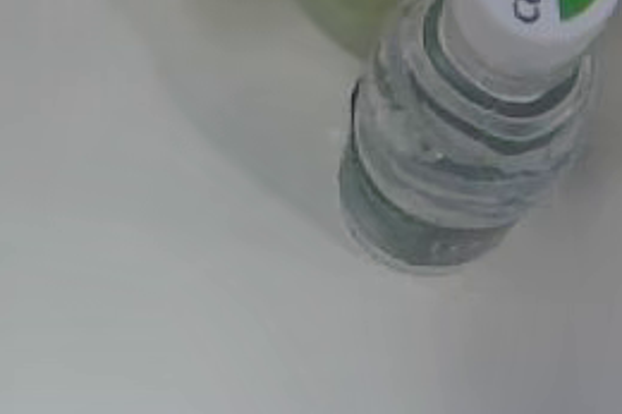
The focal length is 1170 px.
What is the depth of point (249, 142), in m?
0.405
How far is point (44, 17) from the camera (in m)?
0.407
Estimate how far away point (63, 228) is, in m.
0.400
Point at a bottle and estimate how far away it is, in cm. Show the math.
Pixel: (472, 96)
Endpoints: (388, 27), (582, 135)
Apparent size = √((582 - 388)² + (135 - 27)²) = 222 px
Physical size ≈ 5.4 cm
Distance = focal length × physical size / apparent size = 1170 × 5.4 / 222 = 28.5 cm
